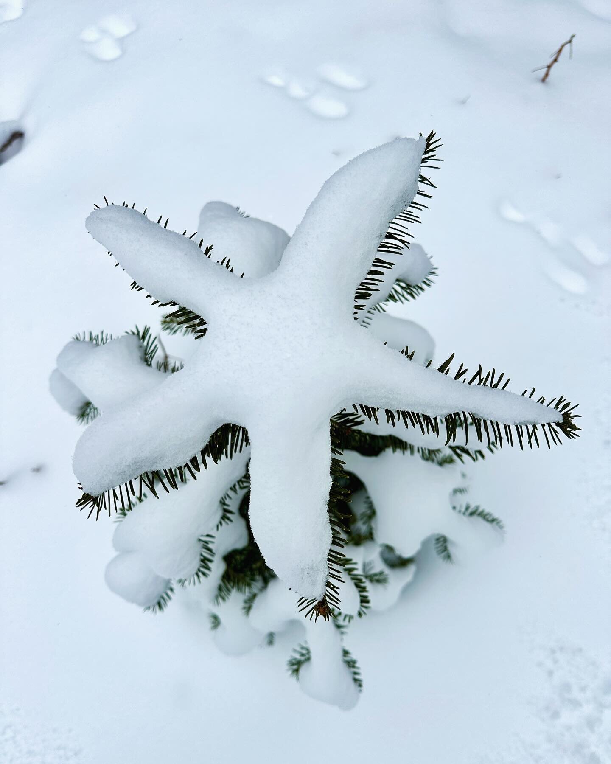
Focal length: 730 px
does the pointed snow arm located at 460,404 exceed 0.8 m in distance from the camera -> nope
What's the distance from my viewpoint to the surface at 343,331? [metres] Digits only. -> 0.55
Does the star-shaped snow cap located at 284,359 fall at a range of less than 0.4 m from the camera? -> nope
Would you say the surface at 306,502 sits under 1 m away from the camera? -> yep
Measure the surface at 306,502 to the star-shaped snow cap located at 284,359, straight line. [metres] Digits only. -> 0.11
